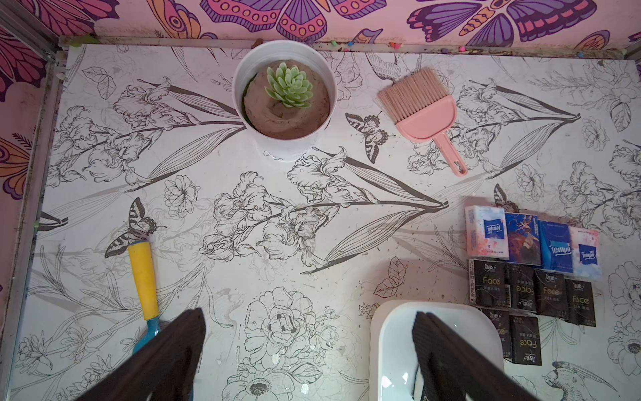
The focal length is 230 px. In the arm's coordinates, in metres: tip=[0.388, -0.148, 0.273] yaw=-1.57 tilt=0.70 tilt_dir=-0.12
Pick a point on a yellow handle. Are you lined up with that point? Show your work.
Yellow handle: pixel (139, 249)
Where the gripper would land, going straight down: (296, 271)
Gap right in the picture ≈ -0.224 m
Gap up in the picture ≈ 0.031 m
Picture right, in the arm's axes = (cos(yaw), sin(yaw)) = (cos(-1.57), sin(-1.57)) = (0.001, -1.000)
Picture up, in the arm's axes = (-sin(yaw), cos(yaw)) = (1.000, 0.001)
Move = gap right × picture right + gap up × picture up = -0.224 × (0.001, -1.000) + 0.031 × (1.000, 0.001) = (0.031, 0.224) m
Goal = tip + move = (0.388, -0.148) + (0.031, 0.224) = (0.419, 0.076) m
Length of the move = √(0.031² + 0.224²) = 0.226 m
Lined up (within 0.02 m)? 0.226 ≥ 0.02, so no
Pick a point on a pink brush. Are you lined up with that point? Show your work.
Pink brush: pixel (417, 101)
Where the gripper would land, going straight down: (296, 271)
Gap right in the picture ≈ 0.217 m
Gap up in the picture ≈ 0.277 m
Picture right, in the arm's axes = (cos(yaw), sin(yaw)) = (cos(-1.57), sin(-1.57)) = (0.001, -1.000)
Picture up, in the arm's axes = (-sin(yaw), cos(yaw)) = (1.000, 0.001)
Move = gap right × picture right + gap up × picture up = 0.217 × (0.001, -1.000) + 0.277 × (1.000, 0.001) = (0.277, -0.217) m
Goal = tip + move = (0.388, -0.148) + (0.277, -0.217) = (0.665, -0.365) m
Length of the move = √(0.277² + (-0.217)²) = 0.352 m
Lined up (within 0.02 m)? 0.352 ≥ 0.02, so no
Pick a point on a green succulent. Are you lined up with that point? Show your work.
Green succulent: pixel (290, 89)
Where the gripper would land, going straight down: (296, 271)
Gap right in the picture ≈ -0.013 m
Gap up in the picture ≈ 0.204 m
Picture right, in the arm's axes = (cos(yaw), sin(yaw)) = (cos(-1.57), sin(-1.57)) = (0.001, -1.000)
Picture up, in the arm's axes = (-sin(yaw), cos(yaw)) = (1.000, 0.001)
Move = gap right × picture right + gap up × picture up = -0.013 × (0.001, -1.000) + 0.204 × (1.000, 0.001) = (0.204, 0.013) m
Goal = tip + move = (0.388, -0.148) + (0.204, 0.013) = (0.592, -0.135) m
Length of the move = √(0.204² + 0.013²) = 0.204 m
Lined up (within 0.02 m)? 0.204 ≥ 0.02, so no
